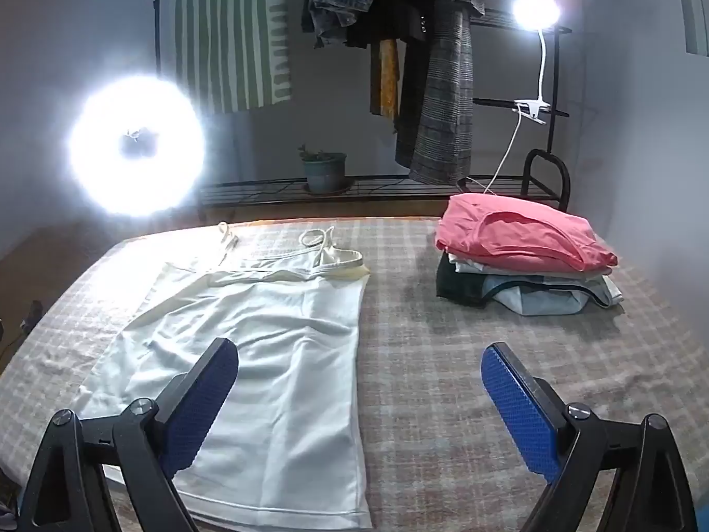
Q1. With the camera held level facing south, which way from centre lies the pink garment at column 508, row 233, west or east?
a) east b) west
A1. b) west

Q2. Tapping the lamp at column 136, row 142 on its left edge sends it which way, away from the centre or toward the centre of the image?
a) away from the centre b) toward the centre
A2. b) toward the centre

